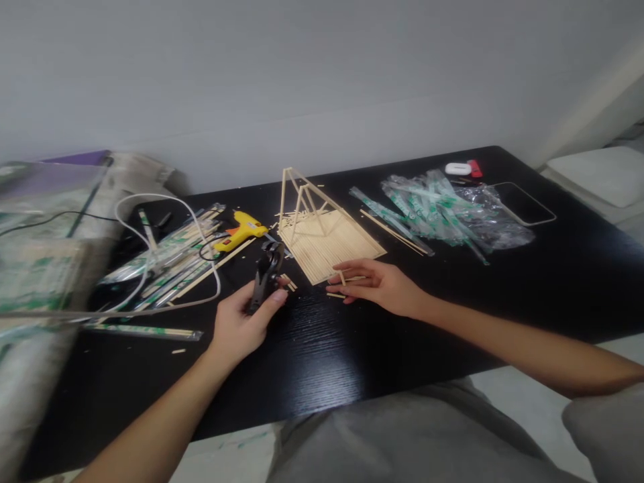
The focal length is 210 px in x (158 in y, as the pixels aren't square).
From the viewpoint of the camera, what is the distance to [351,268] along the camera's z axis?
32.6 centimetres

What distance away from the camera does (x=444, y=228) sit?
1.324 ft

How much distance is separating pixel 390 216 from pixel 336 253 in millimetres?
160

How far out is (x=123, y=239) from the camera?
1.652 ft

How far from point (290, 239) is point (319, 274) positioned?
0.386ft

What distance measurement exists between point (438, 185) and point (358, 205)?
191 mm

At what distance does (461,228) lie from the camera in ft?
1.28

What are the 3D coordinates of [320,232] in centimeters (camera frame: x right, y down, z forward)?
(-0.1, -2.5, 44.0)

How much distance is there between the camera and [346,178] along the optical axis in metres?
0.54

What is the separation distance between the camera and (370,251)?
15.65 inches

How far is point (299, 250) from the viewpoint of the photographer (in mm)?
425

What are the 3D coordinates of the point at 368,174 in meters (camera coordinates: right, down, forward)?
(0.117, -0.224, 0.525)

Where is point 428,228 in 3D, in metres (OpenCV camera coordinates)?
(0.211, -0.036, 0.403)

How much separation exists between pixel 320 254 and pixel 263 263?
176 mm

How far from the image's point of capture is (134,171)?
0.62 metres

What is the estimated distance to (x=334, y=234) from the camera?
0.43 metres
